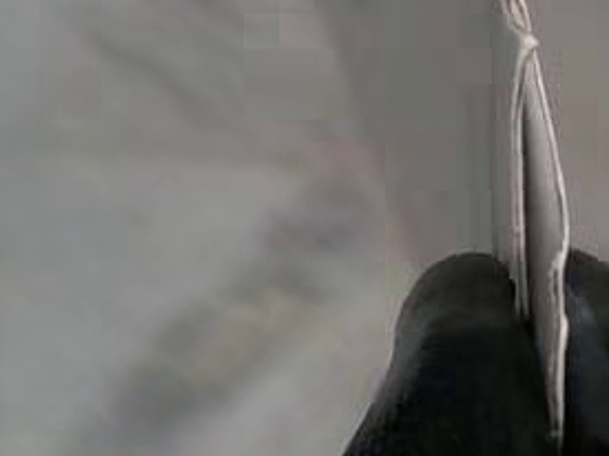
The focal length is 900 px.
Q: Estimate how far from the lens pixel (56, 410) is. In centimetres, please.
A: 73.8cm.
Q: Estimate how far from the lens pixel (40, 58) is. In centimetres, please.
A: 82.8cm.
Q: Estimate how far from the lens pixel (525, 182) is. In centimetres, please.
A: 7.9cm.
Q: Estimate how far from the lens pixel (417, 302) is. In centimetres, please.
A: 7.7cm.
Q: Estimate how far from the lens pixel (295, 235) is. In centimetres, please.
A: 77.2cm.
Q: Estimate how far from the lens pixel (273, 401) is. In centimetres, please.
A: 72.9cm.
